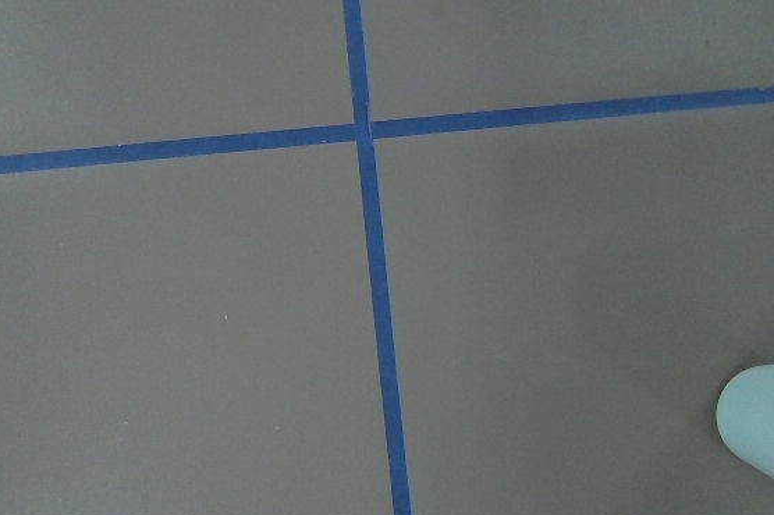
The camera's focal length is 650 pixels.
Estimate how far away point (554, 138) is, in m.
0.379
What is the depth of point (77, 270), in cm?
37.2
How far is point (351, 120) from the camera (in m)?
0.376
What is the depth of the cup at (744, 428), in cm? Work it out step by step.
Actual span ≈ 5.2 cm
Opposite edges: (744, 370), (744, 462)
Span in pixels = 462 − 370 = 92 px
Distance from the camera = focal length × actual span / span in pixels = 650 × 5.2 / 92 = 36.7 cm
